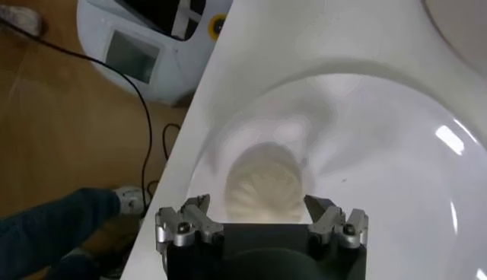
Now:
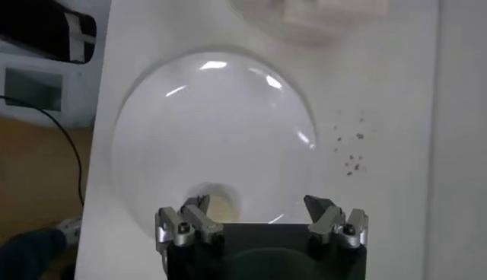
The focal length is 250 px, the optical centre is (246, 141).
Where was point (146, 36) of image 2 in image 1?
[278, 30]
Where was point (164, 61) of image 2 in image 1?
[293, 71]
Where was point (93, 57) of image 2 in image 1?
[193, 36]
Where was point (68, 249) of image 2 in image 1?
[121, 217]
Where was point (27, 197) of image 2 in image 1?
[100, 154]
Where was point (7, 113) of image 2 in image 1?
[102, 73]
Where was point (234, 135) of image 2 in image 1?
[363, 208]
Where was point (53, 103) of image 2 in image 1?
[145, 73]
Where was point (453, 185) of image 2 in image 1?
out of view
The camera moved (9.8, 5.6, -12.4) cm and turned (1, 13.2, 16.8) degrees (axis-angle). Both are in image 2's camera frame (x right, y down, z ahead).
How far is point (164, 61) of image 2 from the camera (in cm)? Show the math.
Match in image 1: (293, 71)
Lens distortion: small
With the camera's turn undone = (293, 71) rotated by (-1, -13.2, -16.8) degrees = (214, 74)
Disparity in x = 214 - 164 = 50 px
Pixels from centre = 214 - 246 = -32 px
Depth = (focal length · move right - pixels from centre · move ahead) / disparity = (250 · 9.8 - (-32) · (-12.4)) / 50 = (2450 - 396.8) / 50 = 2053.2 / 50 = 41.1 cm
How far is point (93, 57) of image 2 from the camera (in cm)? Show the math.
Match in image 1: (193, 36)
Lens distortion: small
With the camera's turn undone = (193, 36) rotated by (-1, -13.2, -16.8) degrees = (99, 62)
Disparity in x = 99 - 93 = 6 px, too small to triangulate
Depth ≈ 86.0 cm
